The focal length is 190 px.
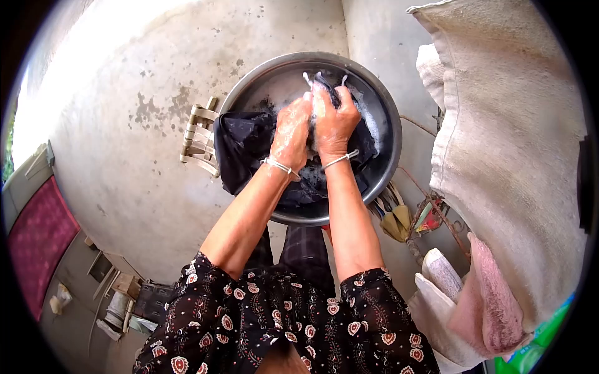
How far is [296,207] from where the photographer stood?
0.457 meters

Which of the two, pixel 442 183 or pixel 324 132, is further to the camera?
pixel 324 132

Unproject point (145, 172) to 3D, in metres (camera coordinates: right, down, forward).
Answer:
(-1.087, -0.097, 1.040)

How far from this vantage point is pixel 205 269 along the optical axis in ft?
0.715

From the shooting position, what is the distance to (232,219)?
249mm

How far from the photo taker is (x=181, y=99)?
2.685 feet

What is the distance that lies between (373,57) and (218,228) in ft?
2.278

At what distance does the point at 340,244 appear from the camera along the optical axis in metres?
0.296

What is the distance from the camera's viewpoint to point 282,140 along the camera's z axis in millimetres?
251

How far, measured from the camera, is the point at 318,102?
0.256 meters

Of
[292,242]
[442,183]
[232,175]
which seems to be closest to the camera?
[442,183]

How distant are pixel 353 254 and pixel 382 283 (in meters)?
0.070

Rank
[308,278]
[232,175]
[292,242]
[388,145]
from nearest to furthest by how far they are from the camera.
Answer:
[232,175] < [388,145] < [308,278] < [292,242]

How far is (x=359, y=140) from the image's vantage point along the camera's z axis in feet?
1.233

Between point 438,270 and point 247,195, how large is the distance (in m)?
0.289

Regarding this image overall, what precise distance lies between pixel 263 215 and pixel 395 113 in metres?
0.297

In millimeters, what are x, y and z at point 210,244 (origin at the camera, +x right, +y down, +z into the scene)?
(-126, 84, 246)

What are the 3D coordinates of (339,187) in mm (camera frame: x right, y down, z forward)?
(60, 3, 286)

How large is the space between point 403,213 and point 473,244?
0.276 metres

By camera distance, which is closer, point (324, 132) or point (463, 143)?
point (463, 143)

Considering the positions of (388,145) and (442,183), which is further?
(388,145)

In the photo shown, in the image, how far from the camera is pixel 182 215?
4.257ft

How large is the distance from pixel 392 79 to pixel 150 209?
1.727 m
